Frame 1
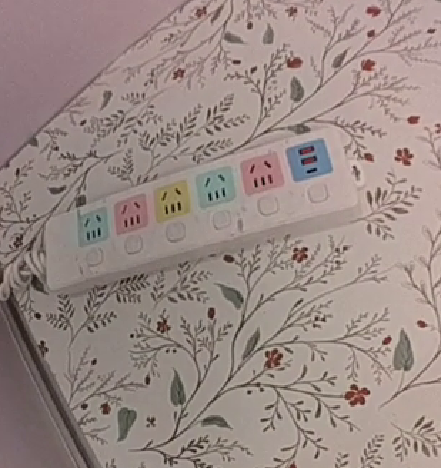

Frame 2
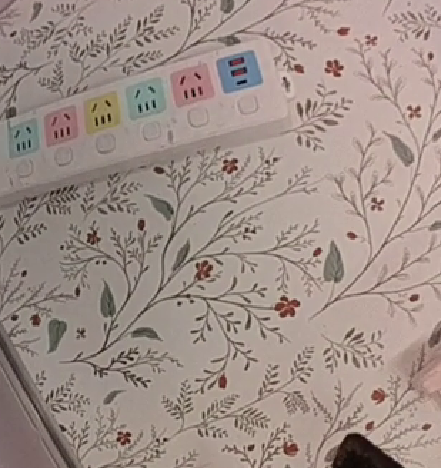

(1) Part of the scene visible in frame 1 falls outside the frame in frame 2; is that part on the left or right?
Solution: left
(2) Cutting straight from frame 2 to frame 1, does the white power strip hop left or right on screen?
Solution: right
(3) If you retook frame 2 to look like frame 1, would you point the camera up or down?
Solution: up
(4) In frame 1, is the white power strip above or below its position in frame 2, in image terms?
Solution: below
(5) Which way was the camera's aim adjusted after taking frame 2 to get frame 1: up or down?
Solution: up
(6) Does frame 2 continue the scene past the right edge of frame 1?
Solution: yes
